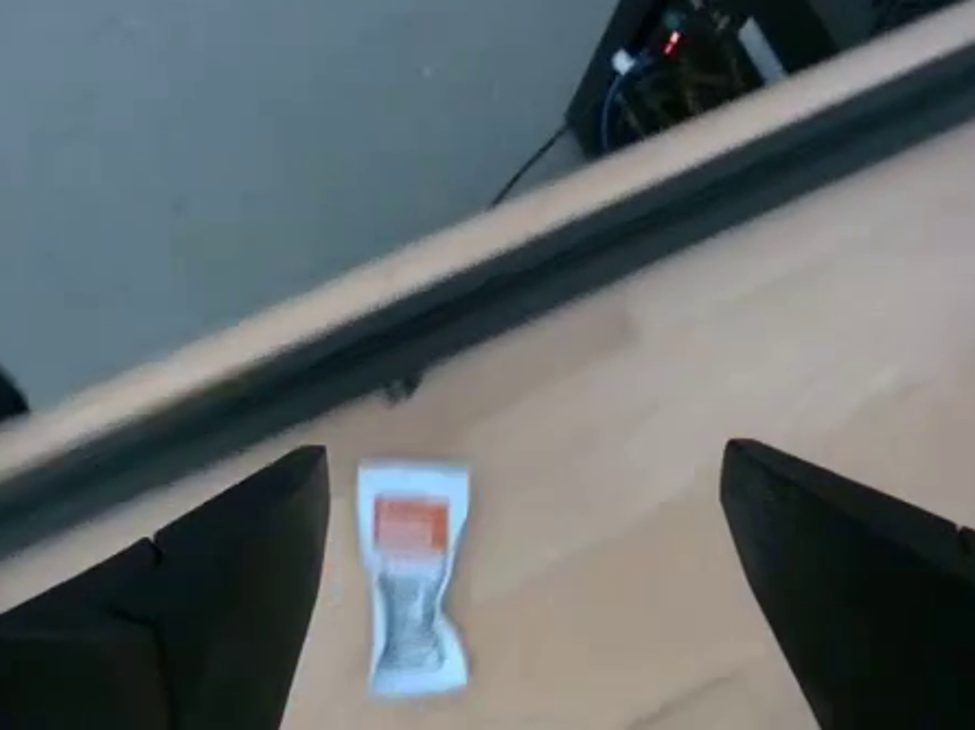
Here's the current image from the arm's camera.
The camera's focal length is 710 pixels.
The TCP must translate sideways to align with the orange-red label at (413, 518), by 2.2 cm to the left.
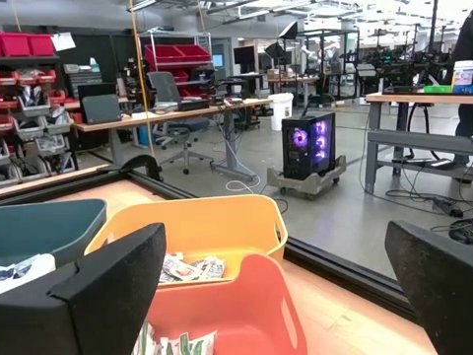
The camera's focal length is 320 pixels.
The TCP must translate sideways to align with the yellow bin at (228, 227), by 3.1 cm to the left.
